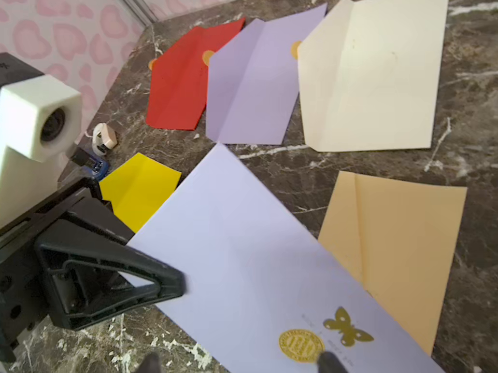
Question: If the robot picked up the gold butterfly and carried it over to the yellow envelope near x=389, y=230, would it move up or down in the image?
(a) down
(b) up
Answer: b

Question: Does 10 cm of forward motion overshoot the gold seal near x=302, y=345, in terms of where the gripper's fingertips end up?
(a) Yes
(b) No
Answer: a

Question: hey, in this photo is the yellow envelope on the left or right side of the gold seal?
(a) right
(b) left
Answer: a

Question: quick one: in the image, would the gold seal go down or up to get to the yellow envelope?
(a) up
(b) down
Answer: a

